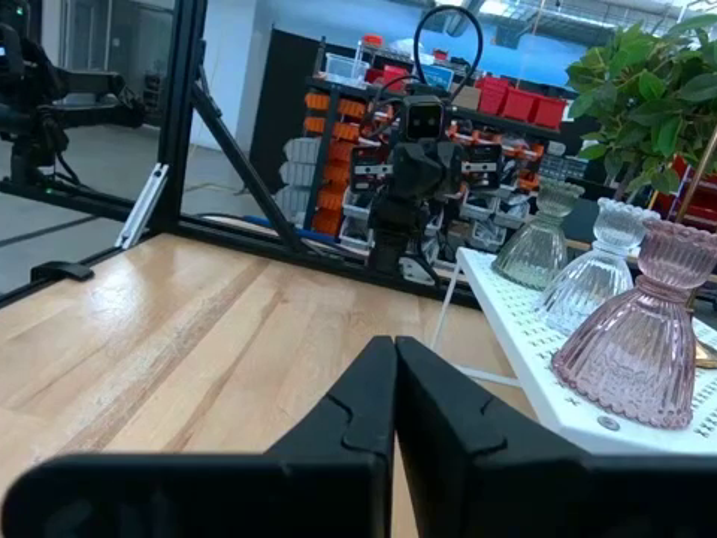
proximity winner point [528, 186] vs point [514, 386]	point [514, 386]
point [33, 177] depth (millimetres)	765
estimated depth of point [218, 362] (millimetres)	447
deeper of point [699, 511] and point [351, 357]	point [351, 357]
